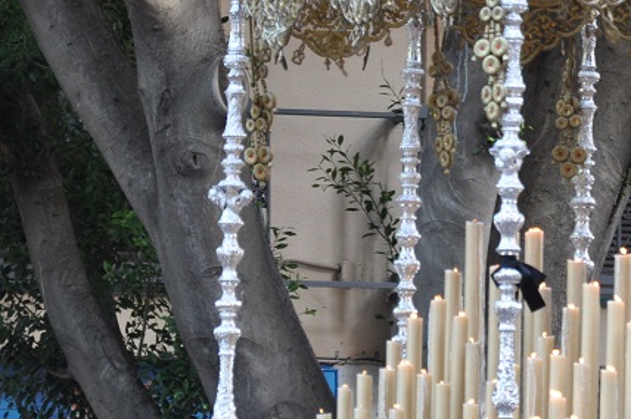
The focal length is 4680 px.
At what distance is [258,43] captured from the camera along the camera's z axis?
15.9 m

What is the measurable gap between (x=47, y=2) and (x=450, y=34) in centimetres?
174

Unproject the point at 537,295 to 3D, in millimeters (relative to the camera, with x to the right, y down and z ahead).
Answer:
(651, 253, 13711)

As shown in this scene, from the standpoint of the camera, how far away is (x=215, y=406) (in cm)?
1564

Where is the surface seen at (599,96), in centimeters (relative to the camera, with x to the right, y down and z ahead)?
(109, -43, 1790)

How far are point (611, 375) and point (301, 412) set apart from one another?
3759 mm

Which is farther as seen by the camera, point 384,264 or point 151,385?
point 384,264

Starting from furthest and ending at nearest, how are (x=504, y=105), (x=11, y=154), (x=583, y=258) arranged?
(x=11, y=154)
(x=583, y=258)
(x=504, y=105)

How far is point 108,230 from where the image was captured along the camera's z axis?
20114mm

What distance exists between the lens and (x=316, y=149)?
92.7ft

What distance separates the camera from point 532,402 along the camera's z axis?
13591mm

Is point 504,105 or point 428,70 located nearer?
point 504,105

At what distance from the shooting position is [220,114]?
1701 cm

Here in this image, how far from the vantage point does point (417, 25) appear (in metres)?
16.1

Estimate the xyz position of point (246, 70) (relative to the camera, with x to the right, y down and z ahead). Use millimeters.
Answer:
(-233, -474, 15934)

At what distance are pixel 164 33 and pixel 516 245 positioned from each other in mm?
4038

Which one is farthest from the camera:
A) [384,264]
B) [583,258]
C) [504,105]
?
[384,264]

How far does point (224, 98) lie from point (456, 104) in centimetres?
115

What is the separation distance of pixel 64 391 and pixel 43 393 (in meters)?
0.46

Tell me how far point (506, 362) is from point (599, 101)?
4.95 meters

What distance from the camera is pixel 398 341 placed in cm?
1553

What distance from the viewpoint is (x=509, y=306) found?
13.1 metres
